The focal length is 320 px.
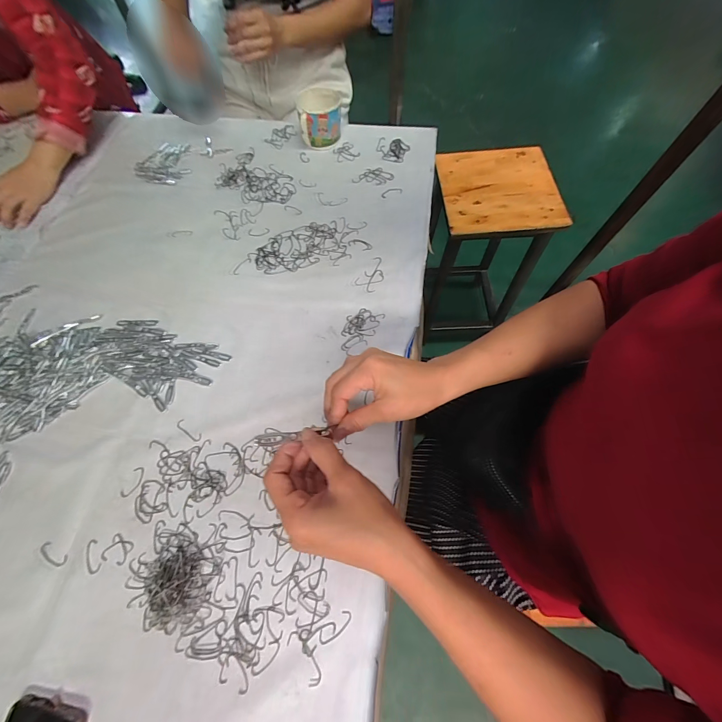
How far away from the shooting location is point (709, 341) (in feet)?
0.547

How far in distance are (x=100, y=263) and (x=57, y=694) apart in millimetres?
599

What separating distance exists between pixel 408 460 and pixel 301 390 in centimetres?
18.5

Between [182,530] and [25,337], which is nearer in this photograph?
[182,530]

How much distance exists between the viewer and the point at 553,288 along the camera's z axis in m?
1.031

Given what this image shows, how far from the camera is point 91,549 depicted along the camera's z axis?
0.393 metres

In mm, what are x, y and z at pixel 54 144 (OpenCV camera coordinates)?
(-614, -435, 633)

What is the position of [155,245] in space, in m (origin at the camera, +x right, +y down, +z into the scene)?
(-0.382, -0.216, 0.586)

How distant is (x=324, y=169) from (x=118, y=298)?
464 millimetres

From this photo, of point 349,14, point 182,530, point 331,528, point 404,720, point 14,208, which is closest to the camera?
point 331,528

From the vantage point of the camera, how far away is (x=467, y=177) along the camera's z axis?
0.882 metres

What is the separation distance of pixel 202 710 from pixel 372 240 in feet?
2.154

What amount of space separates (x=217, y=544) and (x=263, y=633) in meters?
0.109

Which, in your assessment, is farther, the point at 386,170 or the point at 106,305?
the point at 386,170

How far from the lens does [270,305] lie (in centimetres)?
51.6

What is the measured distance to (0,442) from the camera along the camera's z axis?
45.2 centimetres

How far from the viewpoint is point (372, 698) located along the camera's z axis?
31.7cm

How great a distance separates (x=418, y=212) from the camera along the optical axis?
0.586 metres

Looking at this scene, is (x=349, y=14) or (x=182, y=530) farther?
(x=349, y=14)

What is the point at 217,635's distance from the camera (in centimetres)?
35.0

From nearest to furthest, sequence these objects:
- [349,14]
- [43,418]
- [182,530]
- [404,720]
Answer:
1. [182,530]
2. [43,418]
3. [349,14]
4. [404,720]

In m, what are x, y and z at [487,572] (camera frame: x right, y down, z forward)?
(0.157, 0.264, 0.392)

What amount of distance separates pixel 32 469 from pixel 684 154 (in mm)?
1248
